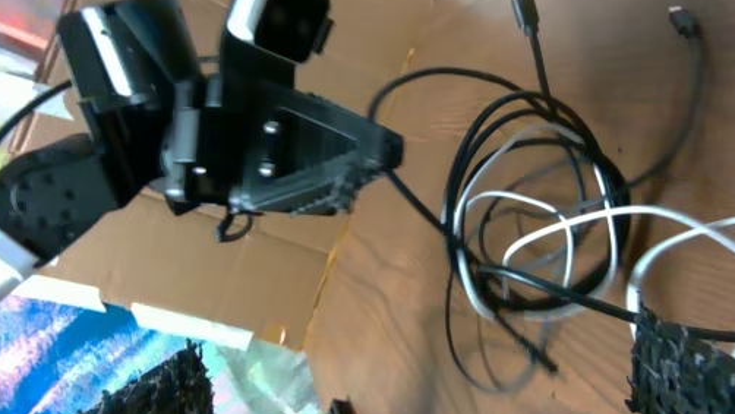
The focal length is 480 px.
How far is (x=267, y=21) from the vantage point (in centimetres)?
24.9

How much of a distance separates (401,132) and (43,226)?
0.652 metres

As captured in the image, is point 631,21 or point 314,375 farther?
point 314,375

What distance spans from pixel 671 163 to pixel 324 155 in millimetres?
216

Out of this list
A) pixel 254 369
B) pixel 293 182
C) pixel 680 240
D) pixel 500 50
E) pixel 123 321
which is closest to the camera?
pixel 293 182

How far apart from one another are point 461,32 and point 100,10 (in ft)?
1.915

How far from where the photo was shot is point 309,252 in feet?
3.260

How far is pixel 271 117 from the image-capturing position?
0.237m

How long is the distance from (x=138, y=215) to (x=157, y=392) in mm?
917

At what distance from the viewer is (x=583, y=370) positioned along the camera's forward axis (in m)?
0.292

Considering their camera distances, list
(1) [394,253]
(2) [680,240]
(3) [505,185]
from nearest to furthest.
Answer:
(2) [680,240], (3) [505,185], (1) [394,253]

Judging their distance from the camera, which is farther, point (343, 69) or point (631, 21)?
point (343, 69)

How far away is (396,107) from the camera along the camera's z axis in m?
0.962

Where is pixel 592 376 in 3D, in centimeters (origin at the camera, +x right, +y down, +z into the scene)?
(13.9, 10.5, 28.4)

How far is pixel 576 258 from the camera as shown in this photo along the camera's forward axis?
333 mm

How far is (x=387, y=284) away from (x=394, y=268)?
25 millimetres

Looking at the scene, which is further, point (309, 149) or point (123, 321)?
point (123, 321)

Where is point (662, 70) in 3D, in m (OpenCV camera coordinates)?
(0.206, -0.095, 0.314)

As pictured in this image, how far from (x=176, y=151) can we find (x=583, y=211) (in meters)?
0.276

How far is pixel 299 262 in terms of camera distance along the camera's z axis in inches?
39.02

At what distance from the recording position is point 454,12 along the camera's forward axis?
32.34 inches

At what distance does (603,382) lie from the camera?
27.5 cm

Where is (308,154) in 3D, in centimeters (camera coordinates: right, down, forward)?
(-2.8, -2.6, 23.5)
